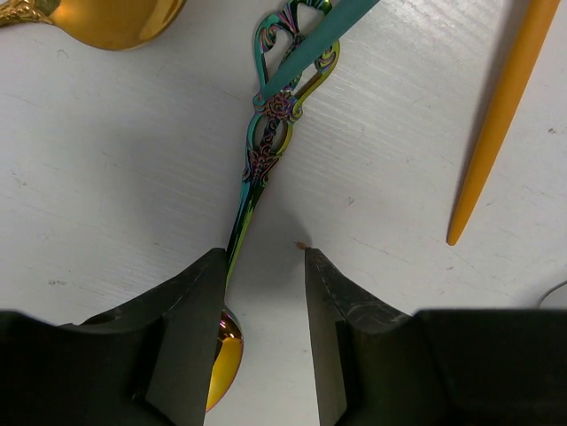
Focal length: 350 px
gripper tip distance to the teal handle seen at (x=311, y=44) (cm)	8.3
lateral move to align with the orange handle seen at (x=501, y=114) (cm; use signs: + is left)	-8.1
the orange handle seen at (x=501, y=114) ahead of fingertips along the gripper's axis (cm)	1.9
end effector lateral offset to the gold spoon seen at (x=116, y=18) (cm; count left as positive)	+3.9
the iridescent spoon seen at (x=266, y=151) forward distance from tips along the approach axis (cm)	1.6
